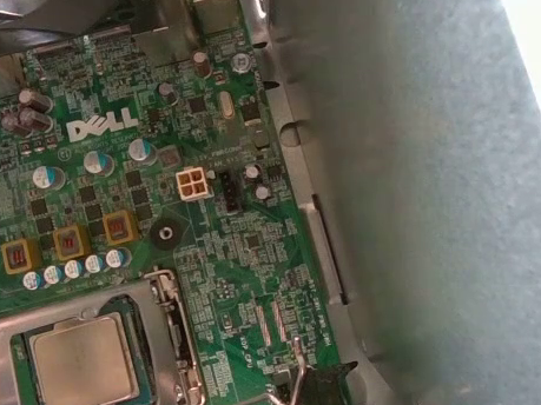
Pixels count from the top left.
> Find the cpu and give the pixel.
<84, 367>
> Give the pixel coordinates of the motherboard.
<106, 199>
